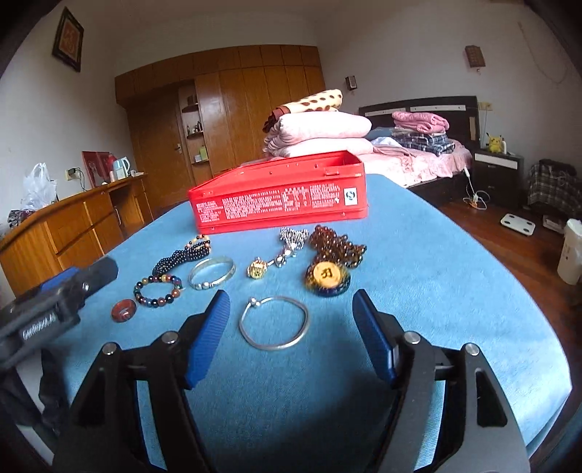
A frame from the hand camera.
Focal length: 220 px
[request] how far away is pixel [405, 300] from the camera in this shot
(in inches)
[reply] Approximately 5.2 inches.
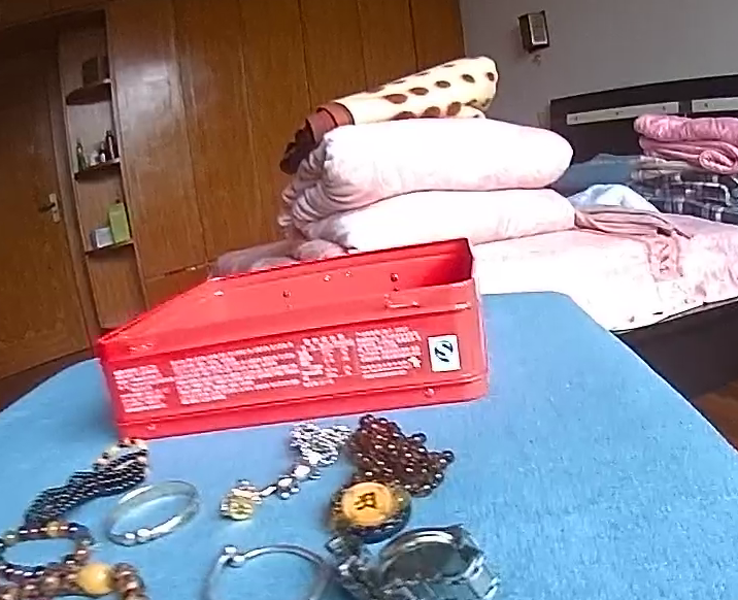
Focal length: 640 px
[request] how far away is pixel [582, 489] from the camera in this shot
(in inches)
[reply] Approximately 9.3 inches.
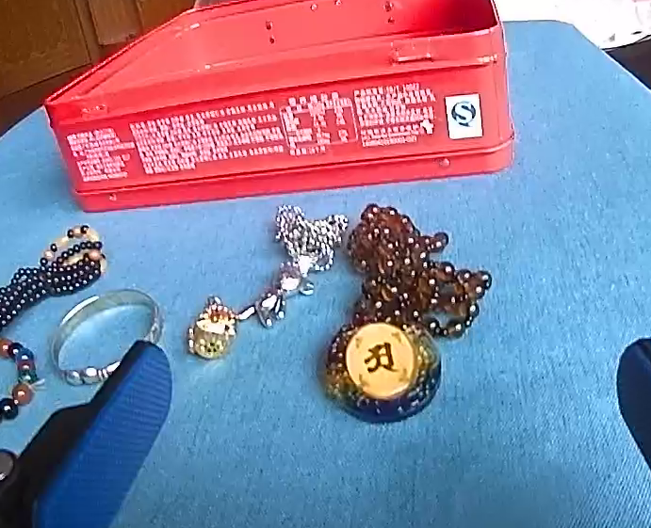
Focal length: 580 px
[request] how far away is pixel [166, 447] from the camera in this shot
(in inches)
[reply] Approximately 6.5 inches.
